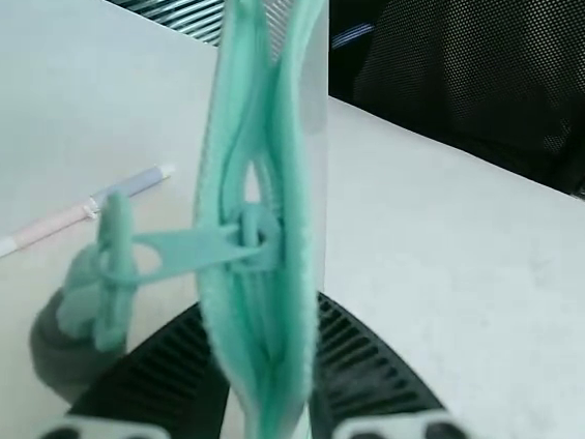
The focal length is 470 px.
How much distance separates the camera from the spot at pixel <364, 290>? 12.8 inches
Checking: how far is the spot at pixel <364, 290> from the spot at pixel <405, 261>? 1.8 inches
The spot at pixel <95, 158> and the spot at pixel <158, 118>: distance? 2.8 inches
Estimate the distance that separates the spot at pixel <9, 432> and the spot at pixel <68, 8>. 18.0 inches
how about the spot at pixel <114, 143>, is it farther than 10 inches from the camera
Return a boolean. true
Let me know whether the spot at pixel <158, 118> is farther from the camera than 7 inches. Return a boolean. true
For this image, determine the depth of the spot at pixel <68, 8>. 20.3 inches
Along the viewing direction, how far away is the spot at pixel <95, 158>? 14.4 inches
